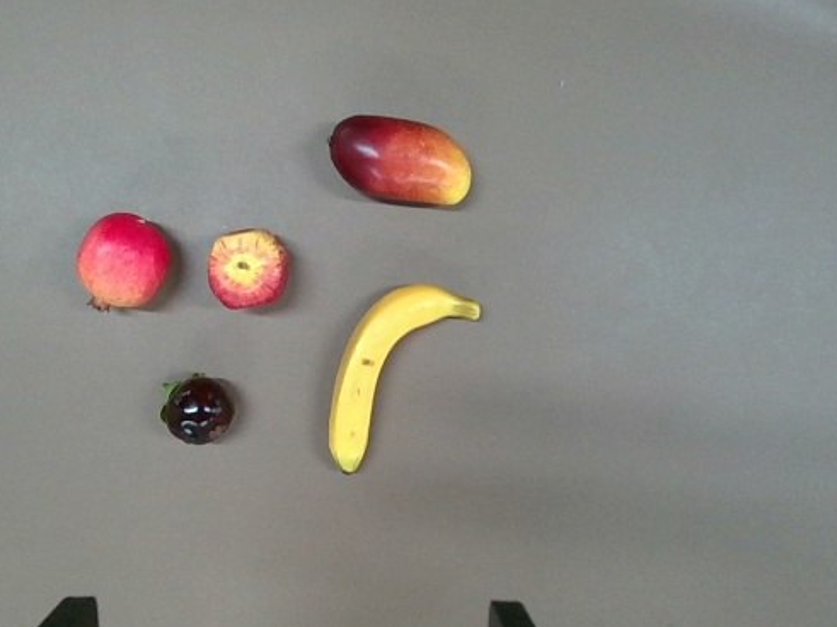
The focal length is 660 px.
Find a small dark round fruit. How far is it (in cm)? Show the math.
Pixel: (198, 411)
Opposite edges: (164, 421), (230, 398)
Apparent span = √((230 − 164)² + (421 − 398)²) = 70 px
Physical span ≈ 6.1 cm
Distance from the camera = focal length × physical span ÷ apparent span = 660 × 6.1 ÷ 70 = 57.5 cm
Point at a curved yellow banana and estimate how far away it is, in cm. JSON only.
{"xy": [418, 305], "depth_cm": 57.0}
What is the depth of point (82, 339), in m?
0.61
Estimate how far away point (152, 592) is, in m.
0.65
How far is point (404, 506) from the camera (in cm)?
63.2
